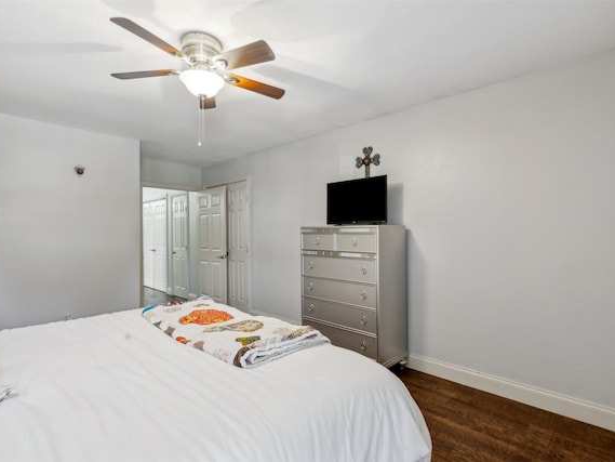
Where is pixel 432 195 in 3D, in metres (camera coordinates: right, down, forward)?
(1.13, -0.32, 2.91)

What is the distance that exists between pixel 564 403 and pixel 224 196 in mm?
4552

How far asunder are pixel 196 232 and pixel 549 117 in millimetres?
5264

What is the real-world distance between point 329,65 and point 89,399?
2.27 metres

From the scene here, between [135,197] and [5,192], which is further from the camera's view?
[135,197]

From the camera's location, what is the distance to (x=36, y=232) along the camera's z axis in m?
3.44

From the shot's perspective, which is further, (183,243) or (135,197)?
(183,243)

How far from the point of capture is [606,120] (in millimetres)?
2083

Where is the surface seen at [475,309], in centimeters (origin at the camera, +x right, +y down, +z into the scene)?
(138, 65, 265)

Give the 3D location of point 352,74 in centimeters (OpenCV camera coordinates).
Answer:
(34, -115, 239)

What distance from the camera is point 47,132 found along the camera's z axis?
3.50 m

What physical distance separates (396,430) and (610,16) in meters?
2.41

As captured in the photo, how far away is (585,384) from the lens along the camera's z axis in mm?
2149

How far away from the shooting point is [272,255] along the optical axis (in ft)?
14.6

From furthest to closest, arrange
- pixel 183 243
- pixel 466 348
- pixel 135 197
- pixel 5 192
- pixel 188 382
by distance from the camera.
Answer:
pixel 183 243
pixel 135 197
pixel 5 192
pixel 466 348
pixel 188 382

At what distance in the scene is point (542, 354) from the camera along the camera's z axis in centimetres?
232

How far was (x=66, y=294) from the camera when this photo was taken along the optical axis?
3.59 m

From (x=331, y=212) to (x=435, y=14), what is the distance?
2.00 meters

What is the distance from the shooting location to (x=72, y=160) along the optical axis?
12.0 feet

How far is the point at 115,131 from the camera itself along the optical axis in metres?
3.75

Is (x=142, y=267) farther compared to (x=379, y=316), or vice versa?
(x=142, y=267)

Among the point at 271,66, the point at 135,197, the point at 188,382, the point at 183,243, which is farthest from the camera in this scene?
the point at 183,243

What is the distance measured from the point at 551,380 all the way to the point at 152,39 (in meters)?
3.23
